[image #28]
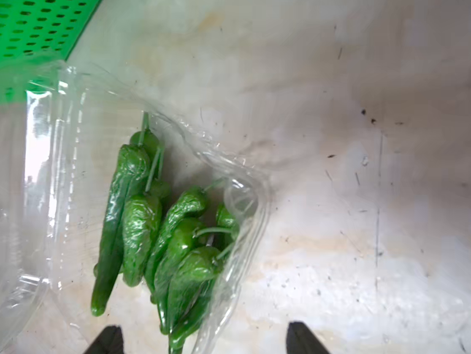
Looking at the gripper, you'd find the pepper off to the left in this shot.
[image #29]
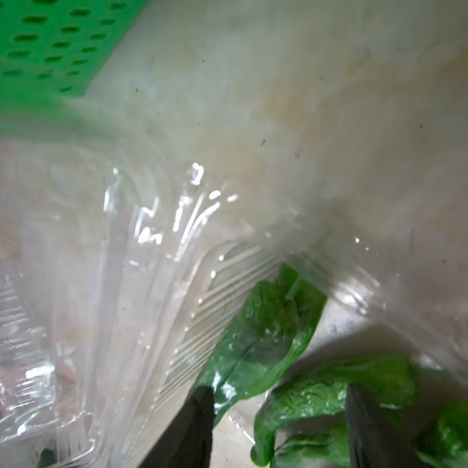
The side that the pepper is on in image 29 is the right.
